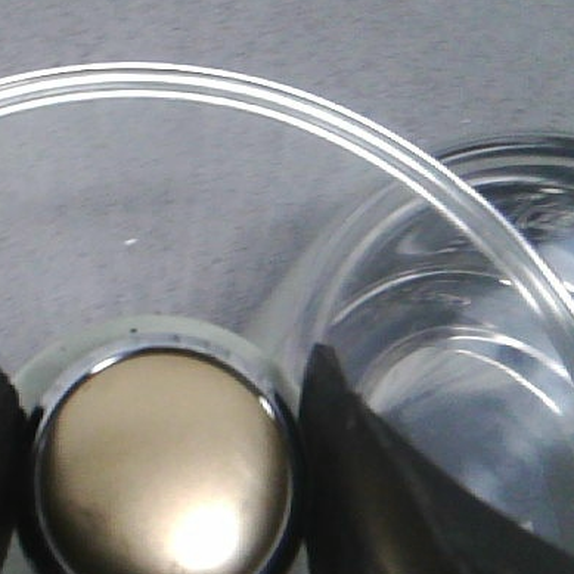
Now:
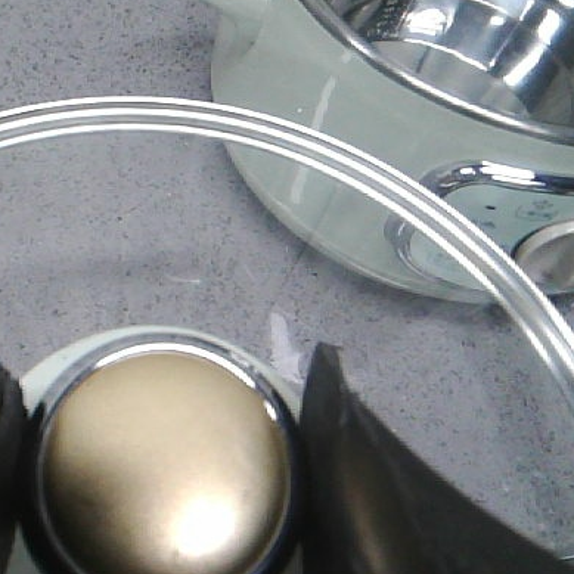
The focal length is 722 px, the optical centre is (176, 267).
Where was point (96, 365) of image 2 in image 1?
moved
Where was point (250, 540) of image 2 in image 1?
moved
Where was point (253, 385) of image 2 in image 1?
moved
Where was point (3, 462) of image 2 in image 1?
on the gripper
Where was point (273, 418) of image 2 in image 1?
moved
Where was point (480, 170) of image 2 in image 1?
out of view
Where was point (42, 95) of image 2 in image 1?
out of view
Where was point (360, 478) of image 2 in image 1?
on the gripper
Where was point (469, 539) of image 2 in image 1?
on the gripper
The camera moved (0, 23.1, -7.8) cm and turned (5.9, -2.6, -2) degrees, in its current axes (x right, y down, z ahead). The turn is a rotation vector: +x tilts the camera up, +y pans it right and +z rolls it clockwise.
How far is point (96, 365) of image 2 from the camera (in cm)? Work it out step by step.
Same point in image 1: it moved, so can't triangulate
Depth ≈ 11.5 cm
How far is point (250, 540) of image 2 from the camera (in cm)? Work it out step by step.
Same point in image 1: it moved, so can't triangulate
Depth ≈ 10.5 cm
